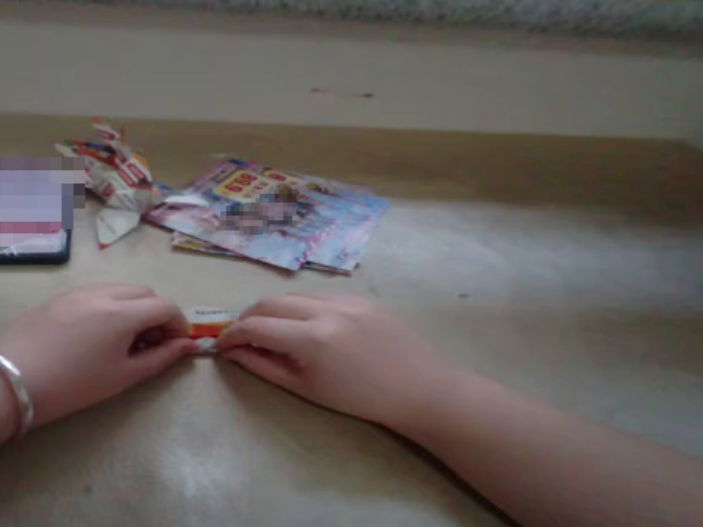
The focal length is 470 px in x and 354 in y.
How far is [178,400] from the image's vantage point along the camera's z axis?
0.784 ft

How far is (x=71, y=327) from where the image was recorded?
197mm

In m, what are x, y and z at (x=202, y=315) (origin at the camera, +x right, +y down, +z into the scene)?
(-0.090, 0.042, 0.288)

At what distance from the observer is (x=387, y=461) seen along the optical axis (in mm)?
252

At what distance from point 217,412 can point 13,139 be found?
0.40 meters

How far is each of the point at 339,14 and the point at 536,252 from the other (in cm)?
32.1

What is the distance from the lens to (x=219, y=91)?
0.53 m

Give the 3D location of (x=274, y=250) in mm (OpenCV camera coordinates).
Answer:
(-58, -15, 370)

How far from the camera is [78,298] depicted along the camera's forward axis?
0.22 metres

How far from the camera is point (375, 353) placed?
9.19 inches

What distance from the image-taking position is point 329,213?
437mm

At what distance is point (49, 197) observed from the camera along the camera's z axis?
1.180ft

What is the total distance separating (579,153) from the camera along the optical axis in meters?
0.62

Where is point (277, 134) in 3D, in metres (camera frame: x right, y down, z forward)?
(-0.078, -0.178, 0.522)

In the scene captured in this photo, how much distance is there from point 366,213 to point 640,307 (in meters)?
0.22

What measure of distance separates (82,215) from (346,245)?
0.728 ft
